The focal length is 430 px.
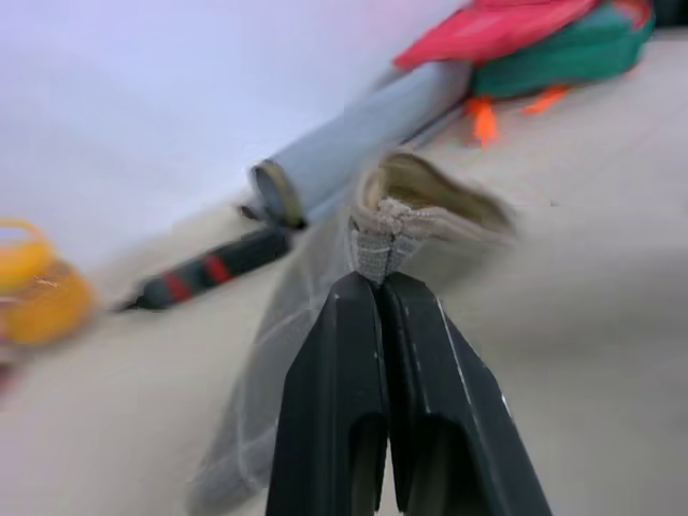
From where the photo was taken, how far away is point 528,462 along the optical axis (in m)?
0.056

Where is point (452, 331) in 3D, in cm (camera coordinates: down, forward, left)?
(1.2, 7.1, -1.8)

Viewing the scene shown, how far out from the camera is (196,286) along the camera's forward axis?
0.415 metres

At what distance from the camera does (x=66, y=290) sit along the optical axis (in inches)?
16.76

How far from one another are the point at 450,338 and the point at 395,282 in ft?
0.055

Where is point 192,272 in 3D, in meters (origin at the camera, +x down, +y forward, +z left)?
(0.013, 0.408, 0.145)

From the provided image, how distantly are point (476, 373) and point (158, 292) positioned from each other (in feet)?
1.328

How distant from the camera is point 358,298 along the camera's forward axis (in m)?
0.076

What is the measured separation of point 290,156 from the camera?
17.93 inches

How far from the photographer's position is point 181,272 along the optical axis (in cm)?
40.9

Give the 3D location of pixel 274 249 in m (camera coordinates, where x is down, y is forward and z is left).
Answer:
(-0.009, 0.416, 0.067)

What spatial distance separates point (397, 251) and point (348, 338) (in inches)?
1.05

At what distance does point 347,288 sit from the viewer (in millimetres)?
79

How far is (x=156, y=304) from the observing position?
42.3 centimetres

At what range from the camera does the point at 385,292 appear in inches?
3.19
